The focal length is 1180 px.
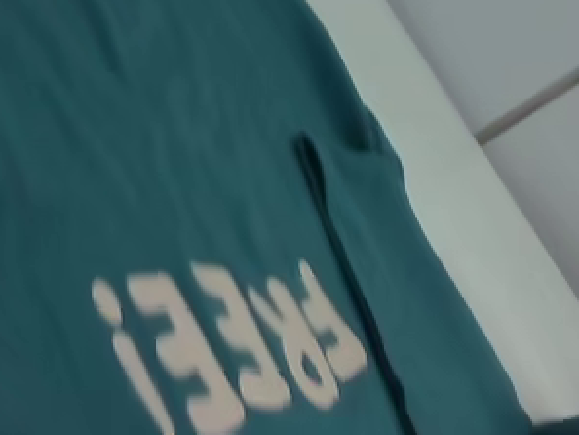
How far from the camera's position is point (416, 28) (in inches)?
36.68

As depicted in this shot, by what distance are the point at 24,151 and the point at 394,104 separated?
43.9 cm

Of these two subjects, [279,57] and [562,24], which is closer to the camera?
[279,57]

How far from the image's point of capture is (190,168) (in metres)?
0.447

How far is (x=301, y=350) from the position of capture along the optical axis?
1.445ft

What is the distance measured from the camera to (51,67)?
400mm

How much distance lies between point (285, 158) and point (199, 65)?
0.057 metres

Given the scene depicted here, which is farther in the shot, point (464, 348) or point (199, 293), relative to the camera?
point (464, 348)

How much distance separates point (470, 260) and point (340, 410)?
0.284 m

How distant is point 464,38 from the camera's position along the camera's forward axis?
3.018 ft

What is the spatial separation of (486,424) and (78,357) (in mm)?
269

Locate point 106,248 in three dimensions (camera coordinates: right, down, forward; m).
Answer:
(-0.056, 0.010, 0.364)

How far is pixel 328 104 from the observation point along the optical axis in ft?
1.986

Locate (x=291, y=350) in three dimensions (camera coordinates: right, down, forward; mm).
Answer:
(0, 48, 434)

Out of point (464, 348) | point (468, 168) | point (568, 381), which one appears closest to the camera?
point (464, 348)

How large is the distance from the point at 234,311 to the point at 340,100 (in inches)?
8.77

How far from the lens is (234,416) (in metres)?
0.376

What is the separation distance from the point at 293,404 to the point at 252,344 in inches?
0.98

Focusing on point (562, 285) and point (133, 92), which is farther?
point (562, 285)

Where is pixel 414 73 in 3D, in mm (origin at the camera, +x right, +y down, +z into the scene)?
(89, -104, 864)

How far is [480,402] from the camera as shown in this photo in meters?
0.555

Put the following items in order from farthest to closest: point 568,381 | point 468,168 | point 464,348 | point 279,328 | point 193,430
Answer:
point 468,168
point 568,381
point 464,348
point 279,328
point 193,430

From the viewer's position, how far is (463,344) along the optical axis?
579 mm
